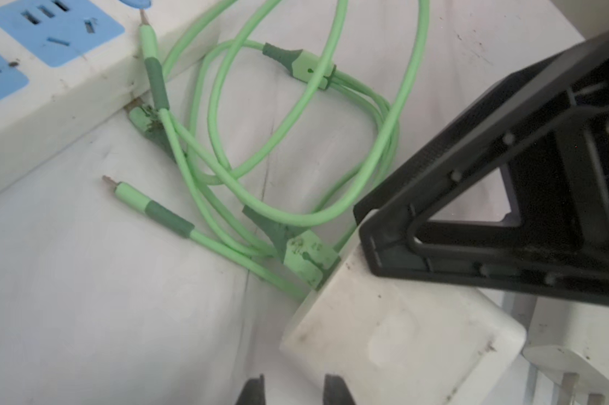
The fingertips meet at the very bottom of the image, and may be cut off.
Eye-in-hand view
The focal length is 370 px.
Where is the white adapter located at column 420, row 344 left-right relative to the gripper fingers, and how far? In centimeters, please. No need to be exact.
Right by 3 centimeters.
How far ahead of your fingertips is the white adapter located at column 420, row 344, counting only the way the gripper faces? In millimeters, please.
12 millimeters.
